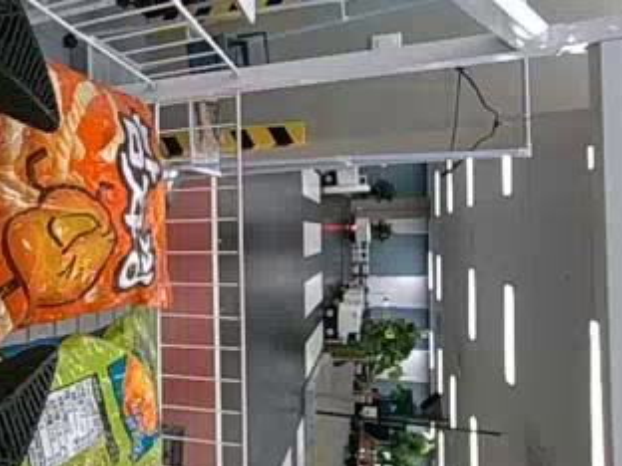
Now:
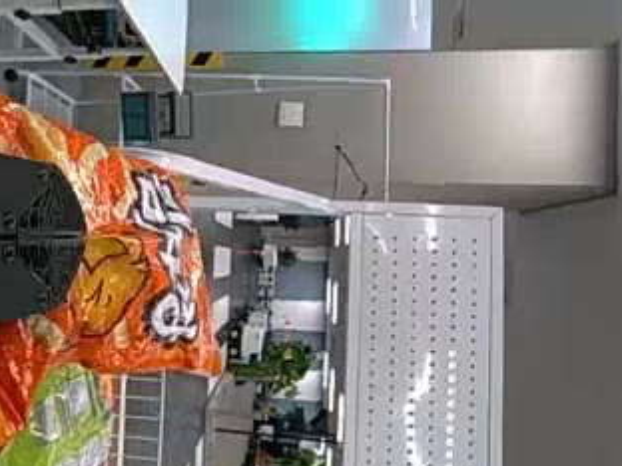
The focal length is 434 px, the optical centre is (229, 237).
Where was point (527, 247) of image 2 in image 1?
out of view
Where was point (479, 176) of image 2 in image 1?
out of view
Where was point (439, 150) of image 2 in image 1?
hidden
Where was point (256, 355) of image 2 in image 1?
[354, 335]
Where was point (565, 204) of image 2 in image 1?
out of view
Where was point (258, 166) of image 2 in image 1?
[350, 114]
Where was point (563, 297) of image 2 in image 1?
out of view
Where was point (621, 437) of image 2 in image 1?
out of view
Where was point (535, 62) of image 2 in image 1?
out of view
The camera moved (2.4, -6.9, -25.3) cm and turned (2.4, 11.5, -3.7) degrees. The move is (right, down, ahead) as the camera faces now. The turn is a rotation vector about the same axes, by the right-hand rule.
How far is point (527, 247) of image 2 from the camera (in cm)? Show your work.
Same point in image 1: out of view, so can't triangulate
Depth ≈ 268.2 cm
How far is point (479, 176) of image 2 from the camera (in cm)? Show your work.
Same point in image 1: out of view, so can't triangulate
Depth ≈ 207.3 cm
